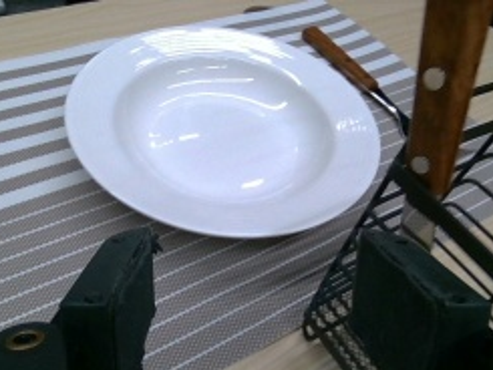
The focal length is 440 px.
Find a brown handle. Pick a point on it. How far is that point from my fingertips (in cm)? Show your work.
Where the fingertips would meet: pixel (256, 270), depth ≈ 11.4 cm
Brown handle: pixel (457, 19), depth ≈ 10.2 cm
Ahead = object depth − fingertip depth = 10.2 − 11.4 = -1.2 cm
Right of the fingertips ≈ 4.6 cm
Down from the fingertips ≈ -6.0 cm
Total distance = √(ahead² + right² + down²) = √((-1.2)² + 4.6² + (-6.0)²) = 7.7 cm
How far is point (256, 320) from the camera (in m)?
0.247
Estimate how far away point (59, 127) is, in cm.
31.5
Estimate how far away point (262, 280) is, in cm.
26.2
